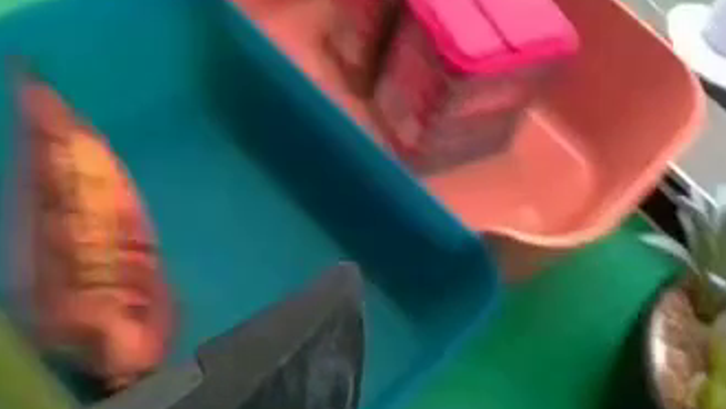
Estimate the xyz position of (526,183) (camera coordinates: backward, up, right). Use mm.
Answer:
(-352, 10, 82)

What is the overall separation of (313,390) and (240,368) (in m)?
0.012

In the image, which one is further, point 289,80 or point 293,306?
point 289,80

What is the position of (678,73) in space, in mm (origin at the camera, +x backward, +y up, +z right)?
(-304, 59, 142)

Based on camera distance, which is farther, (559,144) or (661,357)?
(559,144)

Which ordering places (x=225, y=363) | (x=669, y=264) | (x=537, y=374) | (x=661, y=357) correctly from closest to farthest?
(x=225, y=363) → (x=661, y=357) → (x=537, y=374) → (x=669, y=264)

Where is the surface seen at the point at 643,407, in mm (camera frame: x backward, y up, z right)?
(-252, -74, 102)

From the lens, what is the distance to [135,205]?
0.243 m

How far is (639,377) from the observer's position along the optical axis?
0.255 meters

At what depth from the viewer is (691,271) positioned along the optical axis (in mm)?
255

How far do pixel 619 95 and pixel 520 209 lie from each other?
2.91 inches

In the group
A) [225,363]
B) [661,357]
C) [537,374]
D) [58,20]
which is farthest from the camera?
[537,374]

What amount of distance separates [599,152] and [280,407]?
30.6 centimetres

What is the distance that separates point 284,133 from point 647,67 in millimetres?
166

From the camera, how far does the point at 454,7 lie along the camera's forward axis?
0.928ft

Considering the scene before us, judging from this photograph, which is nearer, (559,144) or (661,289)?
(661,289)

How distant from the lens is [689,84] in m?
0.300

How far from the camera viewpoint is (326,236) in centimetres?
31.4

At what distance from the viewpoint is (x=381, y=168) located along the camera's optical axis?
0.876 feet

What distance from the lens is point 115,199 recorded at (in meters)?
0.223

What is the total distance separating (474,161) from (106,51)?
16.6 centimetres

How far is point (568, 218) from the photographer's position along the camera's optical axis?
1.106ft

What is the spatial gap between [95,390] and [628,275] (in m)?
0.235
